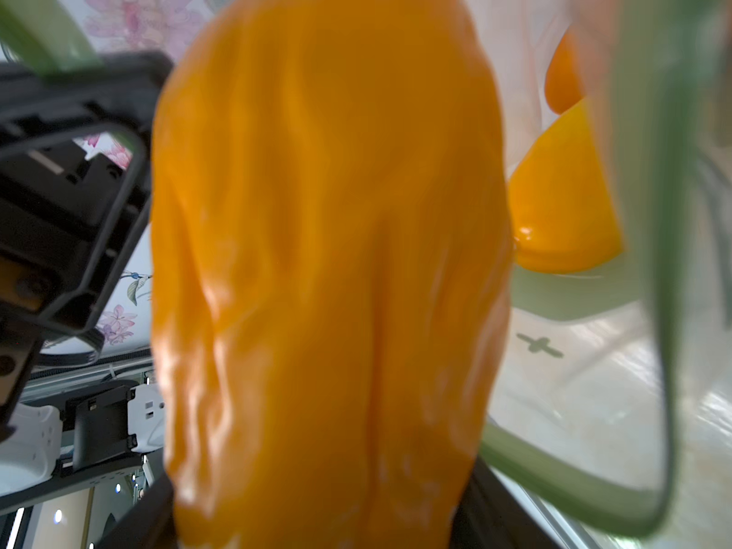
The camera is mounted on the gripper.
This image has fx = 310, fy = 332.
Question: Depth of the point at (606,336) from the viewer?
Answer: 23.4 cm

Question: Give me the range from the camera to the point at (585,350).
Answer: 24.7 cm

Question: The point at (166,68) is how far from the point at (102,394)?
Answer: 39.5 cm

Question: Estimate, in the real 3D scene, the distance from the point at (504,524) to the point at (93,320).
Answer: 11.2 cm

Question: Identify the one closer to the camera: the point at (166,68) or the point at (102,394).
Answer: the point at (166,68)

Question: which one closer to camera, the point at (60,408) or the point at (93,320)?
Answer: the point at (93,320)

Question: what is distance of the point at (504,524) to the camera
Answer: 5.8 cm

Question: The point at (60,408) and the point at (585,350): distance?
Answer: 48.6 cm

